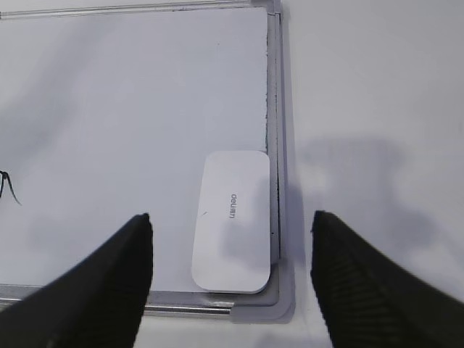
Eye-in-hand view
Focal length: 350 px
Operator: If the hand keeps moving straight where it points, how far until the fingertips are level with the white eraser?
Robot: 151mm
